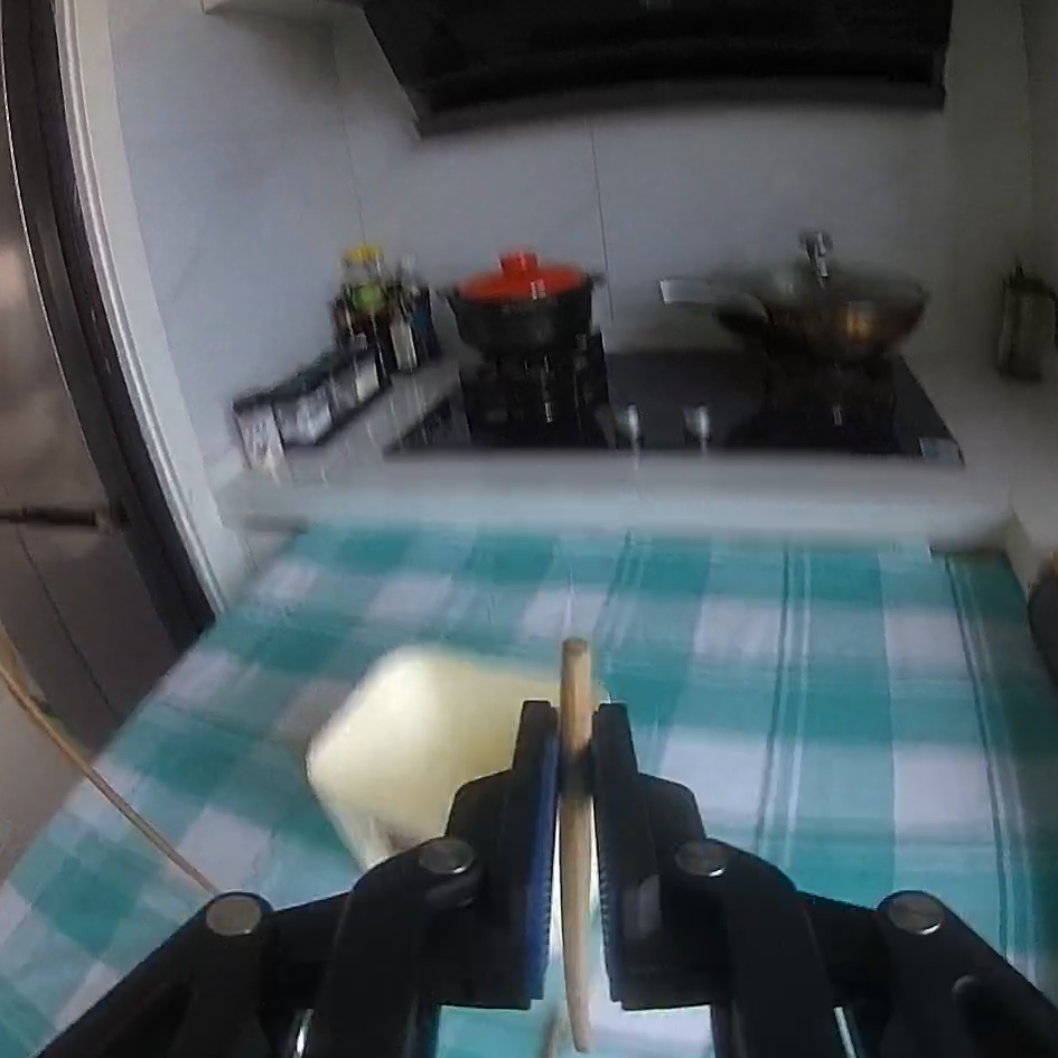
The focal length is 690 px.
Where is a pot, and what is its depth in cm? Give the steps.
Pixel: (529, 307)
Opposite edges: (450, 305), (591, 300)
Size in the image = sqrt((591 - 450)^2 + (305 - 300)^2) = 141 px
True size: about 20.6 cm
Distance from the camera = focal length * true size / size in the image = 690 * 20.6 / 141 = 100.8 cm
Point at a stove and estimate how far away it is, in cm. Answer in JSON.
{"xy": [852, 418], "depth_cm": 85.6}
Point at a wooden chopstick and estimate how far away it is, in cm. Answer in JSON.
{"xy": [554, 1029], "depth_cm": 33.3}
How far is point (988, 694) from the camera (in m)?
0.500
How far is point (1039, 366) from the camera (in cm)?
92.2
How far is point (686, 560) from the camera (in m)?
0.727
